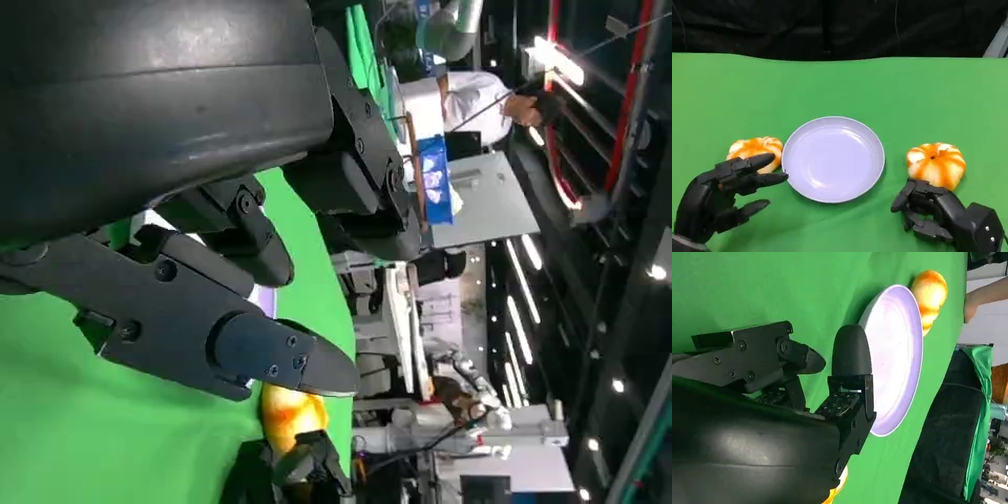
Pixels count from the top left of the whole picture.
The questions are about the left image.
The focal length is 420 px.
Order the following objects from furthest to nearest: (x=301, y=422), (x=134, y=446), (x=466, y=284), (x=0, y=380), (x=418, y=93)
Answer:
(x=466, y=284) → (x=418, y=93) → (x=301, y=422) → (x=134, y=446) → (x=0, y=380)

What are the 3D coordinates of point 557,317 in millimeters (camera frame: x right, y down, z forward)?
(2888, 866, 5517)

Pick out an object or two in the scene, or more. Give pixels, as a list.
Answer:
- person (484, 94)

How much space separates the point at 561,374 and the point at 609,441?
3.400 feet

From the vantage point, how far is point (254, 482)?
30.3 cm

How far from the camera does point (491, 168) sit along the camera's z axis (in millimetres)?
1699

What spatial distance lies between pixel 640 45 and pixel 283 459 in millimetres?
4981

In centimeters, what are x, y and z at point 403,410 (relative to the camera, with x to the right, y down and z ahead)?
(40.3, 103.0, 268.4)

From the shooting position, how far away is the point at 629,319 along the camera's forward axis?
155.39 inches

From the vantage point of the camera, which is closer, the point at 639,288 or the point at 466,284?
the point at 639,288

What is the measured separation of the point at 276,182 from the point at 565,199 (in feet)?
20.182

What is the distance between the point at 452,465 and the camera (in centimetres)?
287.1

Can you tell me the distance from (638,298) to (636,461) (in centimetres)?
154.0

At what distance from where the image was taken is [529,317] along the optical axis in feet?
18.331

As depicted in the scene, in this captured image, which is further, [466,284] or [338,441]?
[466,284]

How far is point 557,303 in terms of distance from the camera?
5.472 meters

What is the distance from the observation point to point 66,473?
0.607 feet

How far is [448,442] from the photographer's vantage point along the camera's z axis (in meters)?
2.499
